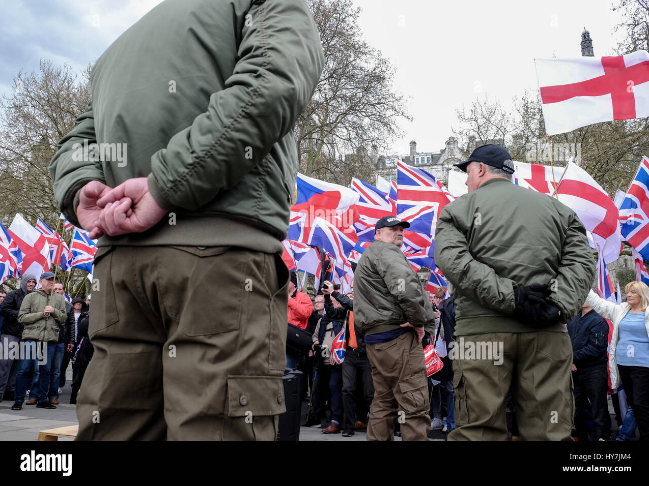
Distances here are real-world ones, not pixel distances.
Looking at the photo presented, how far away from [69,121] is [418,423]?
28.1 metres

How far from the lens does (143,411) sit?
172cm

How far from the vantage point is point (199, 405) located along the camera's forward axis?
5.01 ft

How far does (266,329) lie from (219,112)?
2.09 feet

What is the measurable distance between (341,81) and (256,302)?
26410 millimetres

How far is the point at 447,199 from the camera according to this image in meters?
11.0

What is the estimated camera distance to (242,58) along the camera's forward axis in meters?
1.70

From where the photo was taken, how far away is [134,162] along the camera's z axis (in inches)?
70.1

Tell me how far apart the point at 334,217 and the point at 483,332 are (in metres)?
8.84

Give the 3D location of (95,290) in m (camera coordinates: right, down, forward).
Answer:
(-0.72, 0.15, 1.79)

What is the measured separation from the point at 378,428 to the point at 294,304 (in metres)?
3.93

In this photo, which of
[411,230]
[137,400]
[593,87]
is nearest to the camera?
[137,400]

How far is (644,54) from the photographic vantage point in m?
7.08

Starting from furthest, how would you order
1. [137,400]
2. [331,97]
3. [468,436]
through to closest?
1. [331,97]
2. [468,436]
3. [137,400]

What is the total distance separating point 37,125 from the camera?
91.9 ft

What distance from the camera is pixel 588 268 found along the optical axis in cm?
342

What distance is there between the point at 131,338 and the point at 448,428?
8.14m

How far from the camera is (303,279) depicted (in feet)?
48.7

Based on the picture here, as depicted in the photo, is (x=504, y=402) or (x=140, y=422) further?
(x=504, y=402)

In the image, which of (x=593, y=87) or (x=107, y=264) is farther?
(x=593, y=87)

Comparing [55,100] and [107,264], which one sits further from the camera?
[55,100]

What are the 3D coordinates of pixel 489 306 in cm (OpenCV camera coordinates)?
(94, 36, 323)

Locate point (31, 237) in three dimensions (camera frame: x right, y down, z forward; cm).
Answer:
(-841, -17, 1627)
